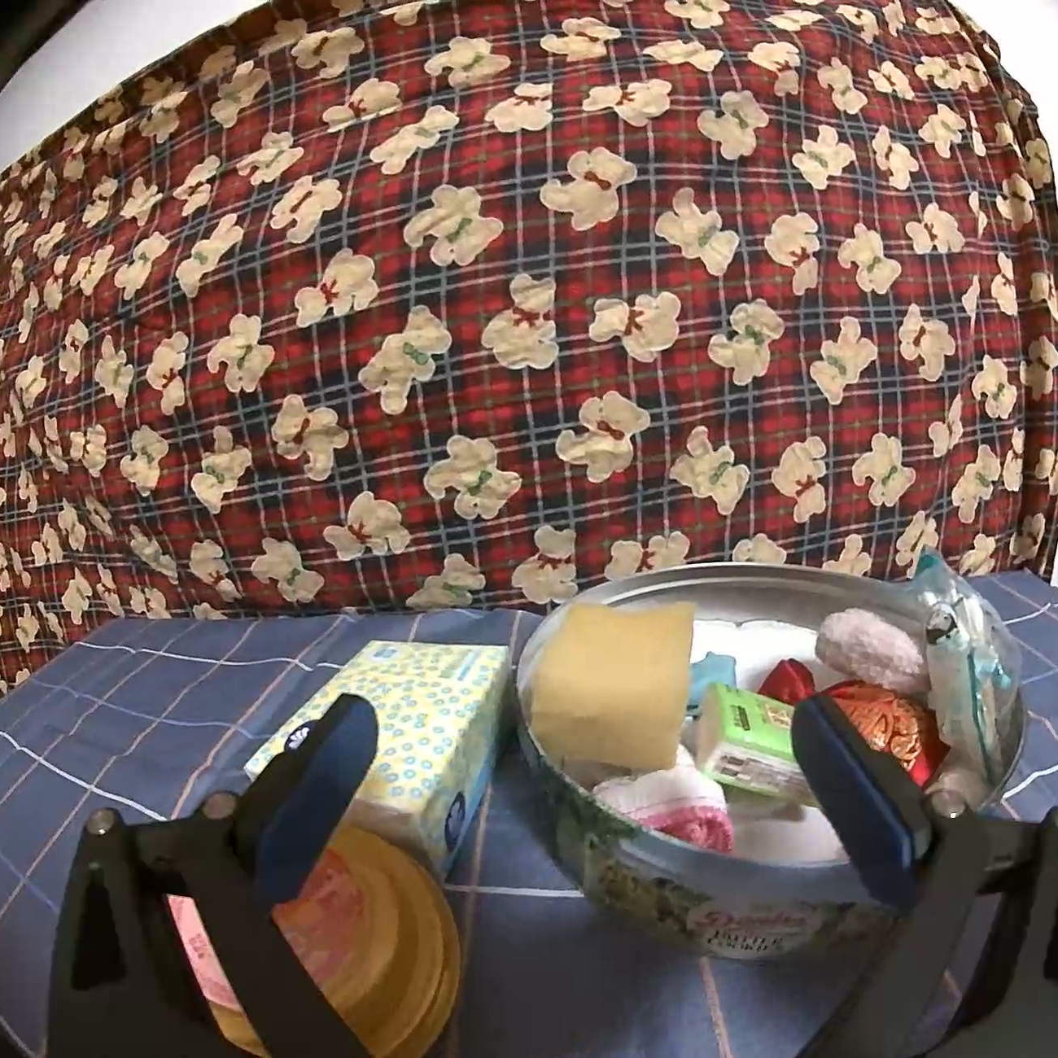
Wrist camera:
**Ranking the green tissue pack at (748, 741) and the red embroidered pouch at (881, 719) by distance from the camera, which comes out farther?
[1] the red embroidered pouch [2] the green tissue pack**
[1]

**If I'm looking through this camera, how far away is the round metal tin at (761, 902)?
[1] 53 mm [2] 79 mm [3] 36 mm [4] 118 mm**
[4]

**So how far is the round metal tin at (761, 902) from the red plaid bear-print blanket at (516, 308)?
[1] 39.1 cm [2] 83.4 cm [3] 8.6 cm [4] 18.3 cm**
[1]

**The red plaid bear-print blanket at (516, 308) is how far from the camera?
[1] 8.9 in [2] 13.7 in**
[2]

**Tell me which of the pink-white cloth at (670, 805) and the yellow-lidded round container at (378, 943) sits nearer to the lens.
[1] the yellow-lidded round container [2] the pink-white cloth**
[1]

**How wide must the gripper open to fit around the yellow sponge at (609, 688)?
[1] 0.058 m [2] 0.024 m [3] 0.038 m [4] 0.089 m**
[1]

